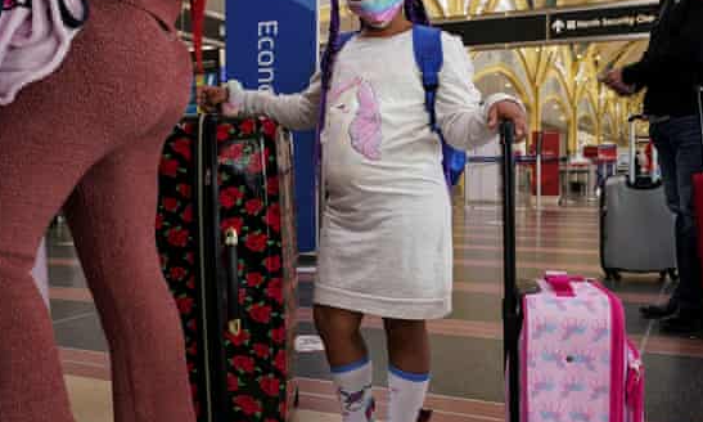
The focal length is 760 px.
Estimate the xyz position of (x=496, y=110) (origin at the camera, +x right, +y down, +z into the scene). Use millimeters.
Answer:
(286, -200, 1529)

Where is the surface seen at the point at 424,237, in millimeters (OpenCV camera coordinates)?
(162, 59, 1726)

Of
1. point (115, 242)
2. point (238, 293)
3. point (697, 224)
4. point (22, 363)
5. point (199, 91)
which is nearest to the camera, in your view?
point (22, 363)

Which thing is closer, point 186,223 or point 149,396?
point 149,396

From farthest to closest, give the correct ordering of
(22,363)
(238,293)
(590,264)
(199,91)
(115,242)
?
1. (590,264)
2. (199,91)
3. (238,293)
4. (115,242)
5. (22,363)

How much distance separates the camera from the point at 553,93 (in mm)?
40774

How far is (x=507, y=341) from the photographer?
139cm

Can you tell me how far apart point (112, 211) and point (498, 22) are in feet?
41.5

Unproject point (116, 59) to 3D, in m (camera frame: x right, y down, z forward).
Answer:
(-0.37, -0.24, 1.18)

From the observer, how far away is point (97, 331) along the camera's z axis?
10.7 ft

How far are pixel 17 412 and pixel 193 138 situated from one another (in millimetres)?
794

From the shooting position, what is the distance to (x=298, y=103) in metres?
2.01

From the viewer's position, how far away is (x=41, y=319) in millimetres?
1128

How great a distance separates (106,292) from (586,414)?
870 millimetres

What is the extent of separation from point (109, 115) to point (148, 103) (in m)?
0.08

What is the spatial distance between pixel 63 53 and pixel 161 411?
0.67m

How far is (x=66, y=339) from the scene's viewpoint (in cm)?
313

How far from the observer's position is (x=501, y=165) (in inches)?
56.1

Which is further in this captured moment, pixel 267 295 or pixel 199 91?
pixel 199 91

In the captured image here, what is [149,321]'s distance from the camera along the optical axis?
1345mm

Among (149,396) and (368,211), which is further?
(368,211)

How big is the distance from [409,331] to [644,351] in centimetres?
171

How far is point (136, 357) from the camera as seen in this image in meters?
1.35
